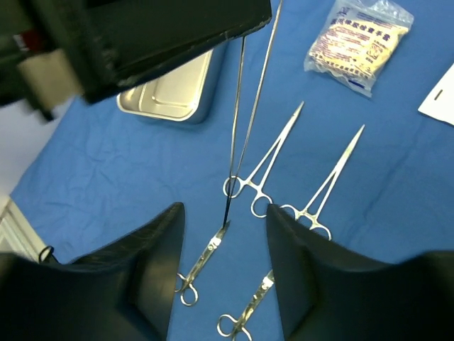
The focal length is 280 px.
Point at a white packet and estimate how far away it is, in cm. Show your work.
Location: (362, 33)
Edges: (325, 24), (389, 57)
Apparent size = sqrt((389 - 325)^2 + (57 - 24)^2) = 72 px
Physical size ≈ 8.8 cm
Distance = focal length * physical size / apparent size = 280 * 8.8 / 72 = 34.2 cm
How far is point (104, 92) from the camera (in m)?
0.074
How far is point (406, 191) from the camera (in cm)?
29.9
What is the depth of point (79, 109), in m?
0.558
